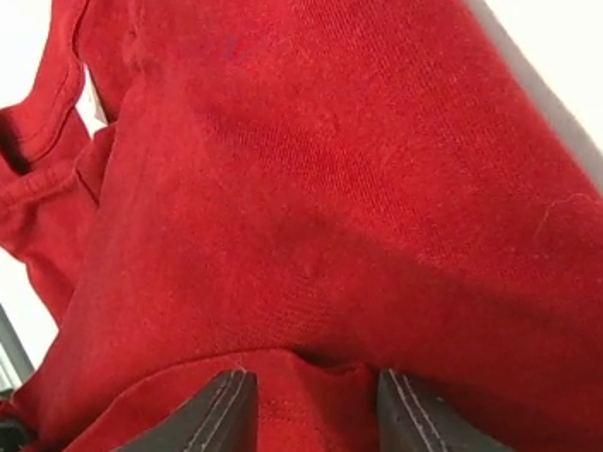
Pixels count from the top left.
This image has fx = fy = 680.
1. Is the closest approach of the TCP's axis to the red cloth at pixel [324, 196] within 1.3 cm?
no
